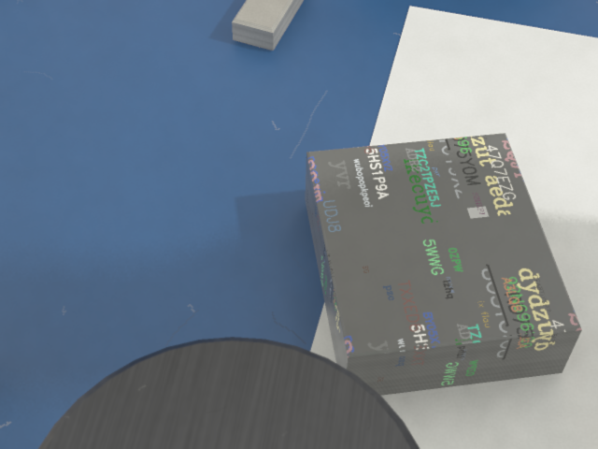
**Question:** What is the depth value of the box at column 435, row 265?
**Answer:** Around 29.7 centimeters.

**Question:** Given 60 centimeters, is pixel column 92, row 59 nearer the camera than that?
**Answer:** Yes.

**Question:** In terms of distance to the camera, which is greater: pixel column 34, row 69 or pixel column 522, row 202?
**Answer:** Pixel column 34, row 69.

**Question:** What depth does the camera see pixel column 531, row 246 at?
**Answer:** Around 30.2 centimeters.

**Question:** Quick check: how far is pixel column 92, row 59 from the box at column 435, row 265?
**Answer:** Around 18.5 centimeters.

**Question:** Find which of pixel column 189, row 333 and pixel column 287, row 411 lies farther from the camera.
**Answer:** Pixel column 189, row 333.

